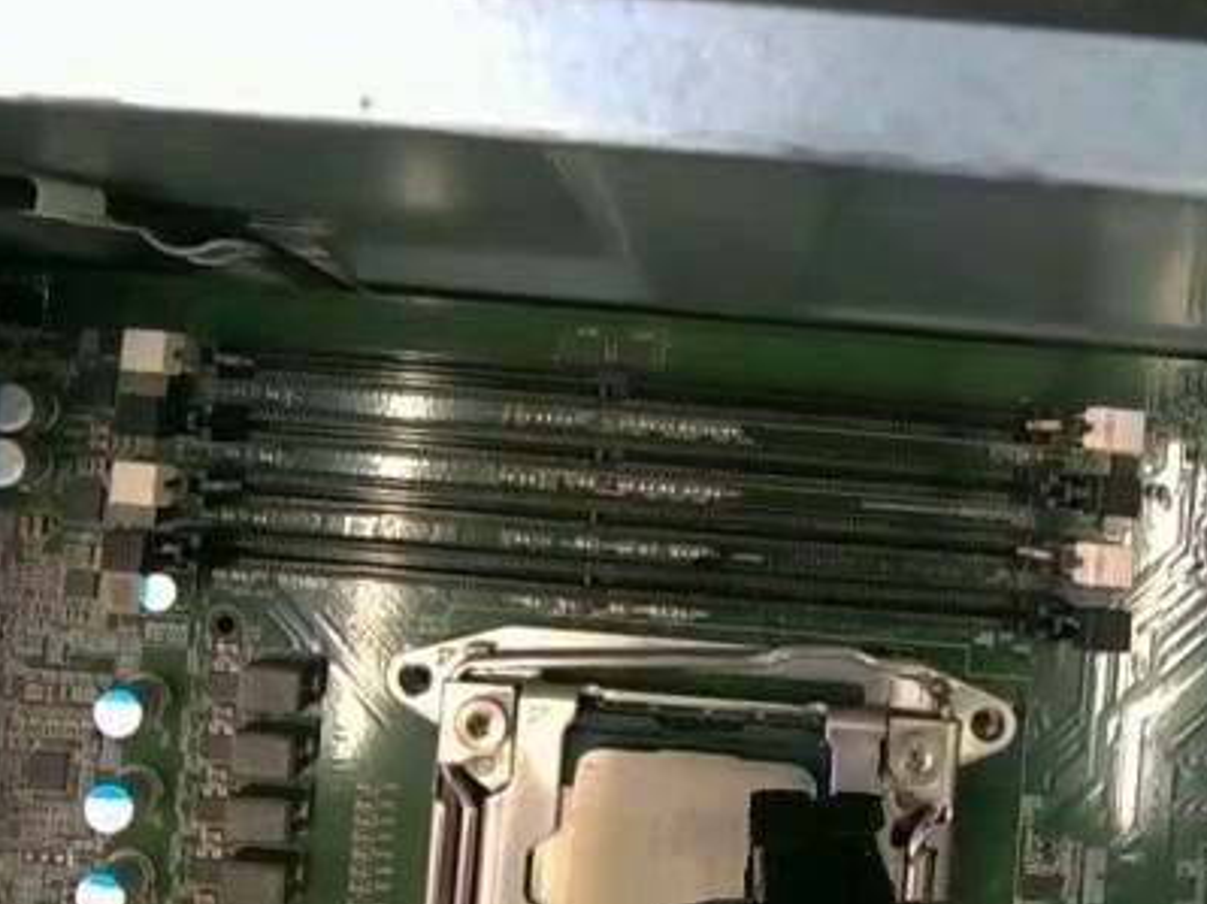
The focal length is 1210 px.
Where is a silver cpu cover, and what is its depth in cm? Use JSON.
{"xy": [600, 757], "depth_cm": 18.9}
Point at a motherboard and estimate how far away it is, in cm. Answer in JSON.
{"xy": [176, 575], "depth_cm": 19.2}
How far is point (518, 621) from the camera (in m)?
0.196
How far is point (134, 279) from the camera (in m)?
0.198
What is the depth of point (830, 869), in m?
0.132
